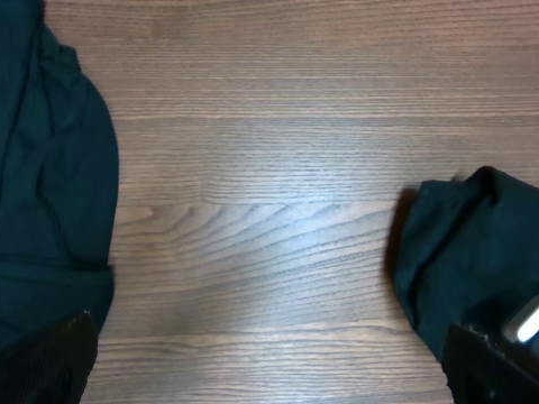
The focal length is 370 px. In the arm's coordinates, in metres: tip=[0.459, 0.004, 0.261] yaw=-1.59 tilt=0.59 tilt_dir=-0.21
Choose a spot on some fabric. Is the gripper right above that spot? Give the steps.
Fabric: at (15, 153)
Where the gripper would land: (236, 268)
Offset right in the image ≈ -0.194 m
Offset up in the image ≈ 0.100 m
Image right, in the arm's axes = (cos(yaw), sin(yaw)) = (cos(-1.59), sin(-1.59)) = (-0.019, -1.000)
Image up, in the arm's axes = (-sin(yaw), cos(yaw)) = (1.000, -0.019)
Move = offset right × image right + offset up × image up = -0.194 × (-0.019, -1.000) + 0.100 × (1.000, -0.019) = (0.104, 0.192) m
New position = tip + move = (0.459, 0.004) + (0.104, 0.192) = (0.563, 0.196) m
Distance to move = √(0.104² + 0.192²) = 0.218 m
Lined up (within 0.02 m)? 0.218 ≥ 0.02, so no
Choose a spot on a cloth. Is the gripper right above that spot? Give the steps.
Cloth: at (481, 279)
Where the gripper would land: (236, 268)
Offset right in the image ≈ 0.218 m
Offset up in the image ≈ -0.007 m
Image right, in the arm's axes = (cos(yaw), sin(yaw)) = (cos(-1.59), sin(-1.59)) = (-0.019, -1.000)
Image up, in the arm's axes = (-sin(yaw), cos(yaw)) = (1.000, -0.019)
Move = offset right × image right + offset up × image up = 0.218 × (-0.019, -1.000) + (-0.007) × (1.000, -0.019) = (-0.011, -0.218) m
New position = tip + move = (0.459, 0.004) + (-0.011, -0.218) = (0.448, -0.214) m
Distance to move = √((-0.011)² + (-0.218)²) = 0.218 m
Lined up (within 0.02 m)? 0.218 ≥ 0.02, so no
